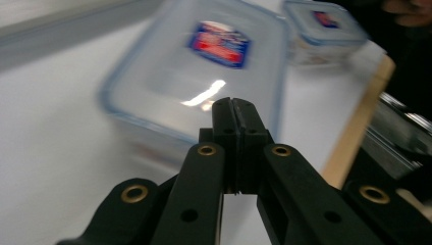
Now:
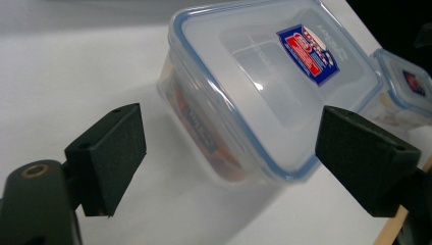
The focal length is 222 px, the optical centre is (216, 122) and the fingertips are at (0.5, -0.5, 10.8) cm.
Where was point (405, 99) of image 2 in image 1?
[317, 37]
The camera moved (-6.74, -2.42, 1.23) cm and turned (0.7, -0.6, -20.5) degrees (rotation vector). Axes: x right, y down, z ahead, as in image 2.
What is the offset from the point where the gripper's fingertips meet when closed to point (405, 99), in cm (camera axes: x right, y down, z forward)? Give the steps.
Match in image 1: (317, 37)
Lens distortion: small
Corrected for the turn = (317, 37) rotated by (-0.7, 0.6, 20.5) degrees = (342, 81)
Shift in x = 342 - 405 = -63 px
Pixels from centre = 342 - 216 = 126 px
Depth = (focal length * move right - pixels from centre * move ahead) / shift = (222 * (-6.74) - 126 * 1.23) / (-63) = (-1496.28 - 154.98) / (-63) = -1651.26 / (-63) = 26.2 cm
Right of the camera ~ 22.6 cm
Down from the camera ~ -2.8 cm
From the fingertips = (right, down, depth) - fingertips = (22.6, -2.8, 26.2) - (0.5, -0.5, 10.8) = (22.1, -2.3, 15.4) cm
Would the fingertips close on that exact spot? no
